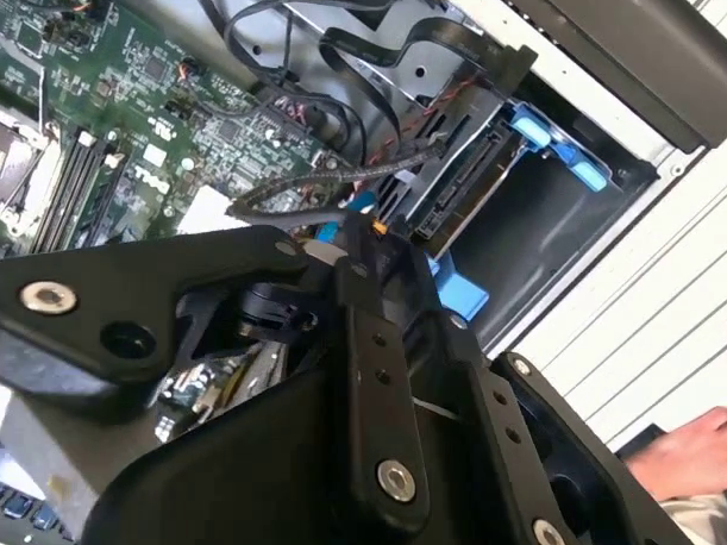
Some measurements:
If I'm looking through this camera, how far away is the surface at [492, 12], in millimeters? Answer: That's 161 millimeters.
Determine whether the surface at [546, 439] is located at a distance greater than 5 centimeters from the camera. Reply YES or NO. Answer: YES
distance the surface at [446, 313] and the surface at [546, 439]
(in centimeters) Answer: roughly 4.1 centimeters
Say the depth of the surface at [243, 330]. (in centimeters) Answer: Close to 11.5 centimeters.
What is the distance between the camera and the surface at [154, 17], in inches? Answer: I'd estimate 12.2 inches.
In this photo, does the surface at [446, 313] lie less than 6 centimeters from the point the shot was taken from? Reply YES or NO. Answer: NO
